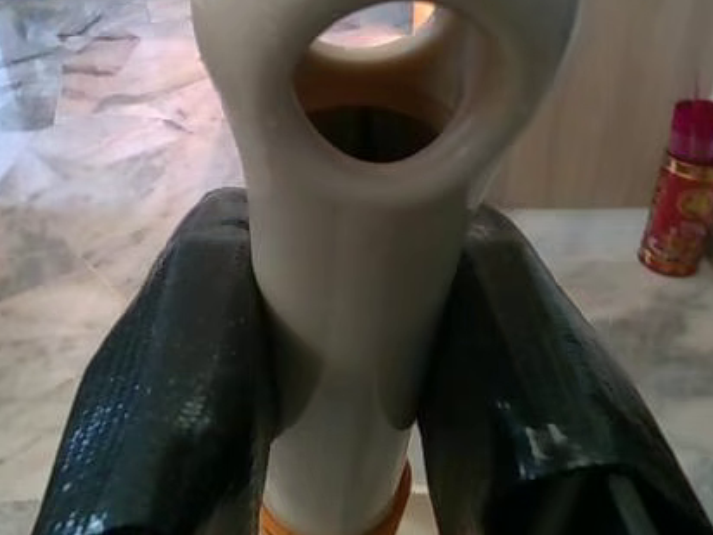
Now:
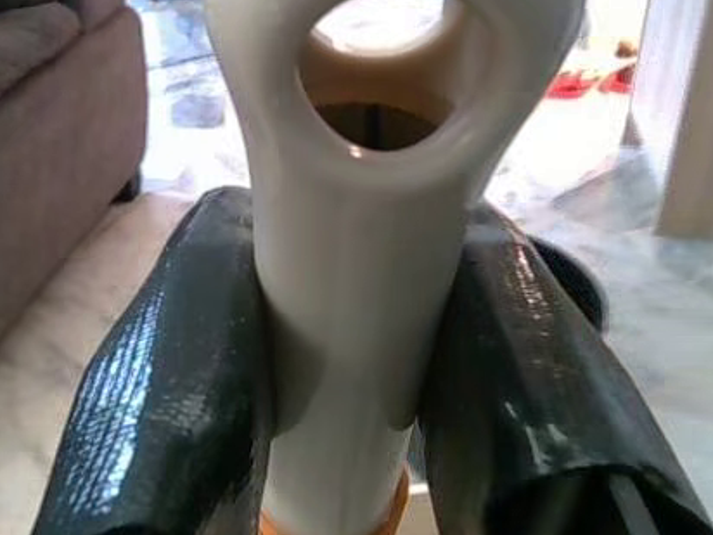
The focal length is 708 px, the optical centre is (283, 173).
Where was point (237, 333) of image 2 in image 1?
on the gripper
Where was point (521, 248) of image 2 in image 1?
on the gripper
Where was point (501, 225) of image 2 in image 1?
on the gripper
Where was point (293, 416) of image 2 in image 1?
on the gripper
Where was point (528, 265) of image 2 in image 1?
on the gripper
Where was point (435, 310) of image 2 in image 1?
on the gripper
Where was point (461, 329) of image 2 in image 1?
on the gripper
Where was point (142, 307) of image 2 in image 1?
on the gripper
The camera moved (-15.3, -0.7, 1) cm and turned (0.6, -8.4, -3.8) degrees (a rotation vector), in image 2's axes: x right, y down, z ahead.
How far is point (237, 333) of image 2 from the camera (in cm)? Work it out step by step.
Match in image 1: it moves with the camera, so can't triangulate
Depth ~ 6.4 cm
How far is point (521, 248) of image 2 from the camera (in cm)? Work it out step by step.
Match in image 1: it moves with the camera, so can't triangulate
Depth ~ 7.8 cm
